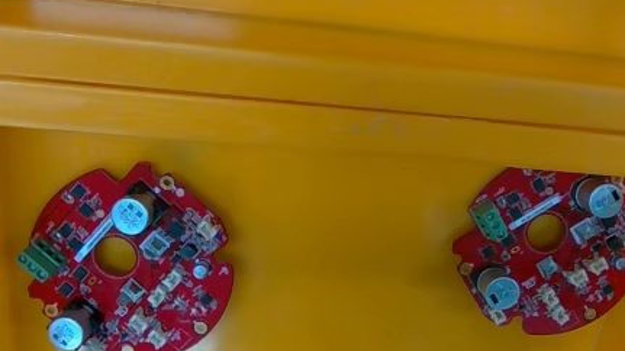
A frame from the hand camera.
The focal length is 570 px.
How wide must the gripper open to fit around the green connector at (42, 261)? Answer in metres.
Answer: The green connector at (42, 261) measures 0.017 metres across.
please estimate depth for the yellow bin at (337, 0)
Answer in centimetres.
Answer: The yellow bin at (337, 0) lies at roughly 23.5 centimetres from the camera.
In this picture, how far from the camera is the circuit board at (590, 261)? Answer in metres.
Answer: The estimated depth of the circuit board at (590, 261) from the camera is 0.274 metres.
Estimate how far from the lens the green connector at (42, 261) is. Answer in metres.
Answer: The distance from the camera to the green connector at (42, 261) is 0.244 metres.
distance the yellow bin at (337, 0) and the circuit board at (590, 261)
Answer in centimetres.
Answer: The distance from the yellow bin at (337, 0) to the circuit board at (590, 261) is 17.1 centimetres.
